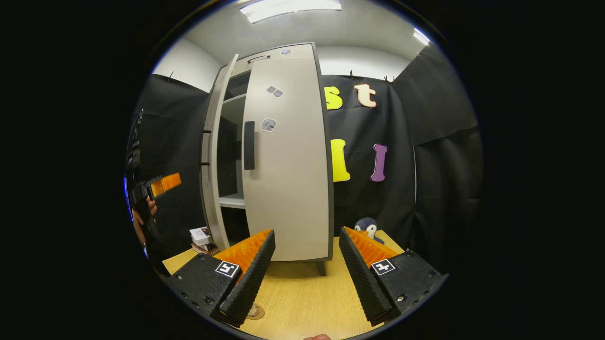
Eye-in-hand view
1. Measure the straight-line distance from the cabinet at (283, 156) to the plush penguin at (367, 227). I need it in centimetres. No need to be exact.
46 cm
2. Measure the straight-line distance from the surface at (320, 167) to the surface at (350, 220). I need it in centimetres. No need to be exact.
81 cm
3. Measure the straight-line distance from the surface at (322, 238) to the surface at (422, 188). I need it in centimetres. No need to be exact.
109 cm
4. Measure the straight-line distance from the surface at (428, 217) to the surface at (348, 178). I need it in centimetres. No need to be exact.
83 cm
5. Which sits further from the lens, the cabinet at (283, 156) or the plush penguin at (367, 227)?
the plush penguin
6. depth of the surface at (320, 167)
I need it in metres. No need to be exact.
0.42 m
